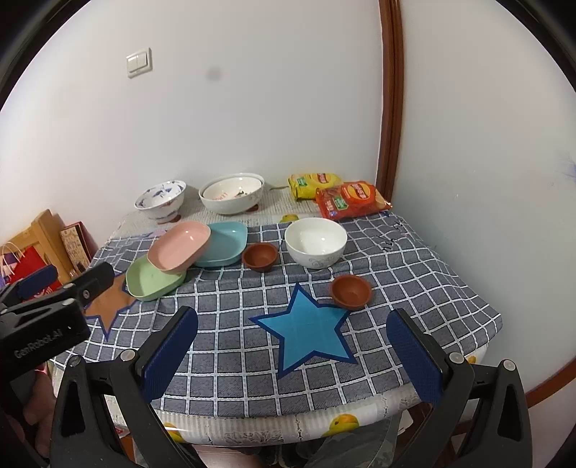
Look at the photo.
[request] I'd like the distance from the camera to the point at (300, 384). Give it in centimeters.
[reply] 26.3 centimeters, roughly.
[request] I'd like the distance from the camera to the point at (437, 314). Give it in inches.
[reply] The point at (437, 314) sits about 12.6 inches away.
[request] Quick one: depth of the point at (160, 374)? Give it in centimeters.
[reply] It's 6.7 centimeters away.
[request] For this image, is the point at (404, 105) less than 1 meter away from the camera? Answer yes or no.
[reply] Yes.
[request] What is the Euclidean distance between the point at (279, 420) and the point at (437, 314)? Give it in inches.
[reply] Straight line: 12.2 inches.
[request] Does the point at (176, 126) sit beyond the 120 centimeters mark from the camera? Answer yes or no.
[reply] No.
